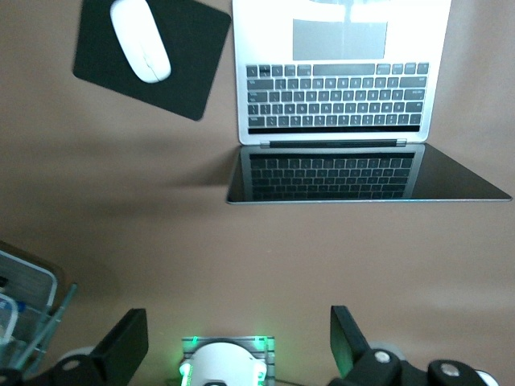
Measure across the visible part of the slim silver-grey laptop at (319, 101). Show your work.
Physical span: about 30.1 cm
Edges: (237, 101), (433, 101)
Span in the image = 433 - 237 = 196 px
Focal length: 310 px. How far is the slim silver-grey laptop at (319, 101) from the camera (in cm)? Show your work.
Distance = focal length * physical span / span in the image = 310 * 30.1 / 196 = 47.6 cm
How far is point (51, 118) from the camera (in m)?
0.497
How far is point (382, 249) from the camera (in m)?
0.577
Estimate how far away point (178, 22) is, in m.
0.446
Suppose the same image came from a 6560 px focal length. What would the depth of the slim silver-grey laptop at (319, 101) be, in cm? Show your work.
Distance = focal length * physical span / span in the image = 6560 * 30.1 / 196 = 1007.4 cm
